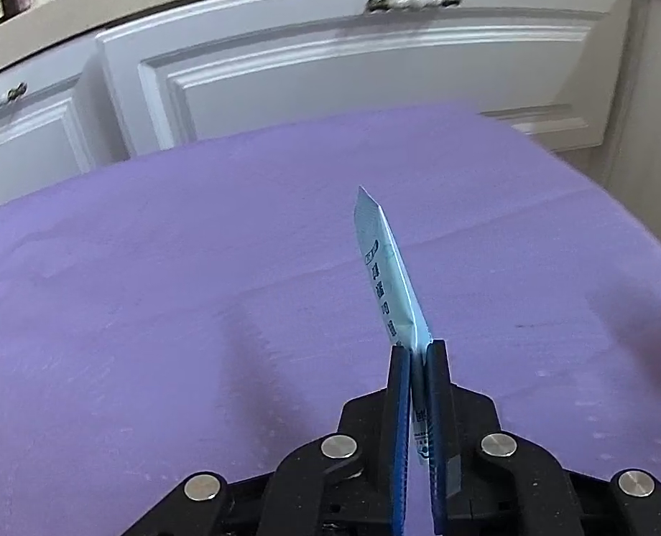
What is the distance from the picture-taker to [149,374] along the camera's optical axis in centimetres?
20.3

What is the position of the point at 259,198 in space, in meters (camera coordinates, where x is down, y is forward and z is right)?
(-0.046, 0.296, -0.049)

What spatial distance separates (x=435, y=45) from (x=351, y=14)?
124 mm

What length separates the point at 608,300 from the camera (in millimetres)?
191

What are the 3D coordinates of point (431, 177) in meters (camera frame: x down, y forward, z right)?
(-0.061, 0.289, 0.067)

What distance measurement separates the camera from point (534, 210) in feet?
0.821

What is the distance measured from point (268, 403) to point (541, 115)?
64.2 cm

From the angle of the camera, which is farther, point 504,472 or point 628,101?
point 628,101

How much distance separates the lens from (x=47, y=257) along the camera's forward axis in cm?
28.5

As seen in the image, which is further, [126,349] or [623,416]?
[126,349]

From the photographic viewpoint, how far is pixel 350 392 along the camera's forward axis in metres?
0.182

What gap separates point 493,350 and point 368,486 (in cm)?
13.1

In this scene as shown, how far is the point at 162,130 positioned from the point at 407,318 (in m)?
0.509

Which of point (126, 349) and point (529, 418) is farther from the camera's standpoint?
point (126, 349)

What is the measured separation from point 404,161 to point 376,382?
18.0 cm

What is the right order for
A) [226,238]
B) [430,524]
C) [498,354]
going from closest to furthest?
[430,524]
[498,354]
[226,238]

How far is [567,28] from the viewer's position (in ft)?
1.694

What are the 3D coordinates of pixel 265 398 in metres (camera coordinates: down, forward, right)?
(0.056, 0.186, -0.030)

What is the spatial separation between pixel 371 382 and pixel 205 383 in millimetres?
77

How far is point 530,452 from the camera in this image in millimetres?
69

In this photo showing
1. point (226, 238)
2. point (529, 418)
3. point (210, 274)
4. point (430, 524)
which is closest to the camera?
point (430, 524)

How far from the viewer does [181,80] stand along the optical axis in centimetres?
49.1

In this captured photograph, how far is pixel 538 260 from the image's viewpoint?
0.720 feet
